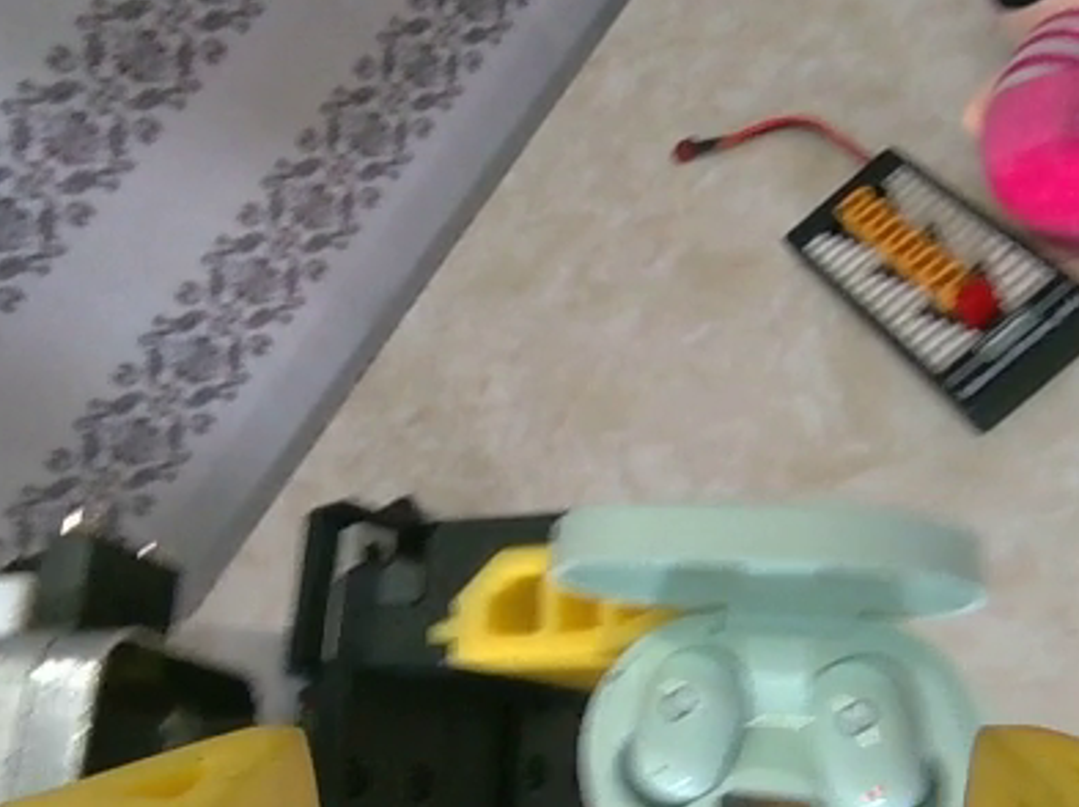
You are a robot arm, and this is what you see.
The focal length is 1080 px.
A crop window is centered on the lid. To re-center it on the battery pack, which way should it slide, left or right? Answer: right
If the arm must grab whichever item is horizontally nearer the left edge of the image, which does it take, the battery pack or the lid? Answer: the lid
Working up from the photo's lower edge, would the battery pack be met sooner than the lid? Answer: no
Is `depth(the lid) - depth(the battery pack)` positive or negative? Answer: negative
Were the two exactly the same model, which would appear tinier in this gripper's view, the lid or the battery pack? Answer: the battery pack
